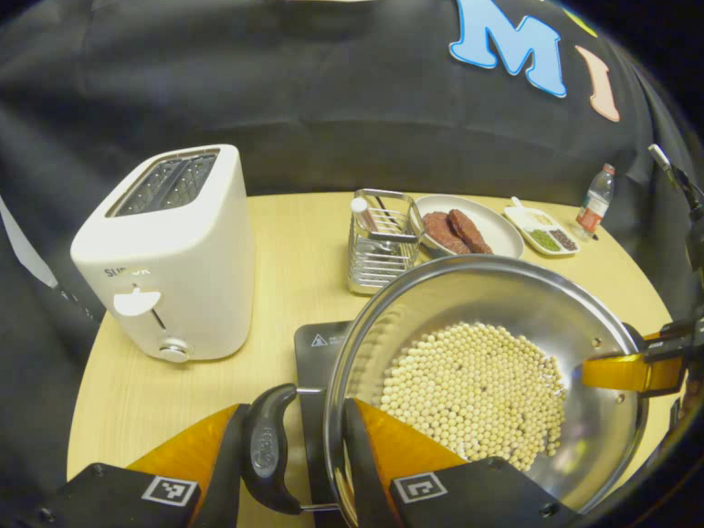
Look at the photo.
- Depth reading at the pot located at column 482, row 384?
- 8.2 inches, roughly.
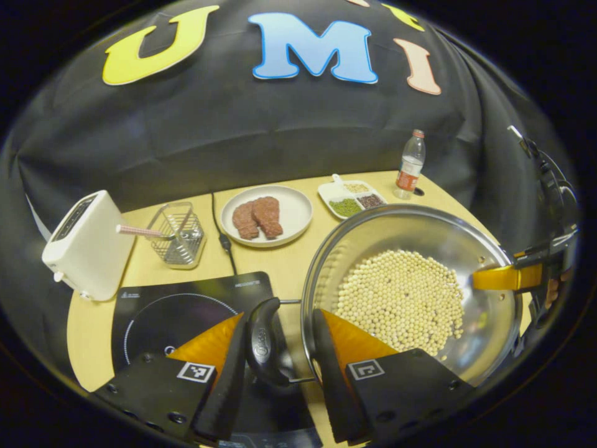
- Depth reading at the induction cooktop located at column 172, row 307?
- 8.9 inches, roughly.
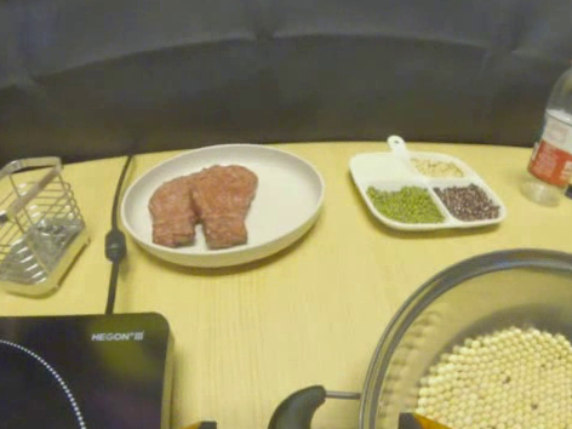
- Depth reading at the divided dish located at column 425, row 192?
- 16.7 inches, roughly.
